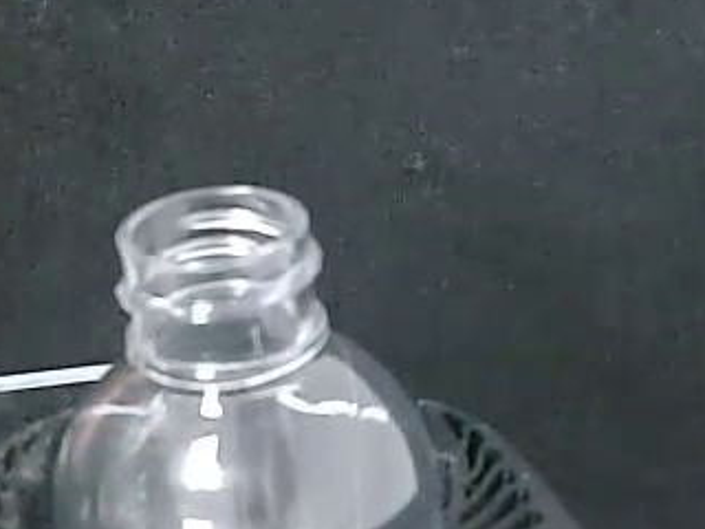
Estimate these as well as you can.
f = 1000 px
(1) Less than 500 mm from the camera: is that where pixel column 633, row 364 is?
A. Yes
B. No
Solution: A
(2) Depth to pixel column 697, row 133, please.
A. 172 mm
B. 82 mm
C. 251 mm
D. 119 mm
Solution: C
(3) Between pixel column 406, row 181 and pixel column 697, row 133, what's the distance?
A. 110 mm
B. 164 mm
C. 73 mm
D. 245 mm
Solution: C
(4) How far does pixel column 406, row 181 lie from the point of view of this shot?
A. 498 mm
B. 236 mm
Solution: B
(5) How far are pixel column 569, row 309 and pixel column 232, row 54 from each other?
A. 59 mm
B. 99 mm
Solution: B
